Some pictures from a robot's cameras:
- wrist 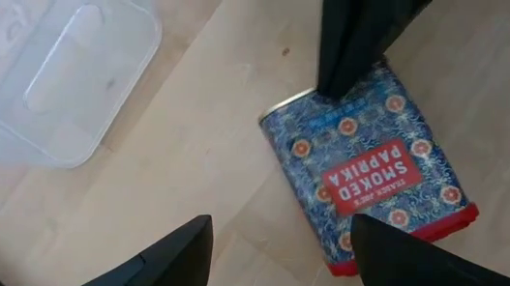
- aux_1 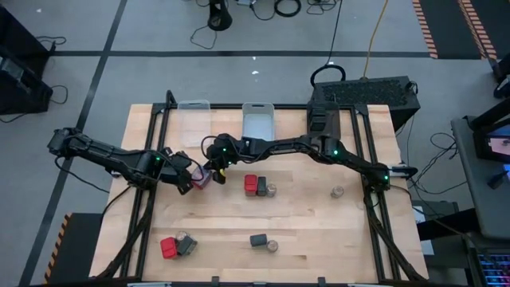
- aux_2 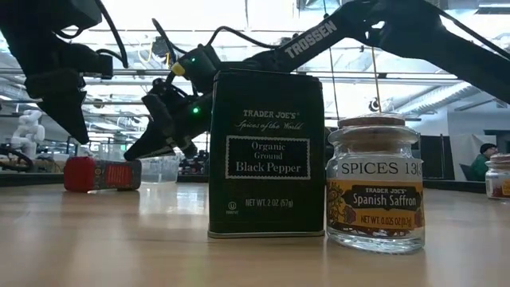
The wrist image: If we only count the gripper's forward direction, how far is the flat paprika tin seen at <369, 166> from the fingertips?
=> Close to 0.029 m.
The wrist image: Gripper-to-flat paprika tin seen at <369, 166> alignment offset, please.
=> The move is 0.040 m right and 0.014 m up.
